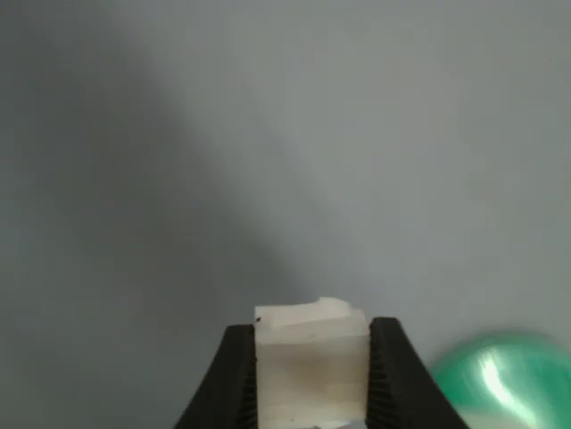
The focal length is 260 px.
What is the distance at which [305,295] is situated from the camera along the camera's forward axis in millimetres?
192

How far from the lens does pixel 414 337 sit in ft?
0.59

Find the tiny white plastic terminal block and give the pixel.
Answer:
(310, 361)

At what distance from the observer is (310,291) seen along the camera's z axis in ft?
0.63
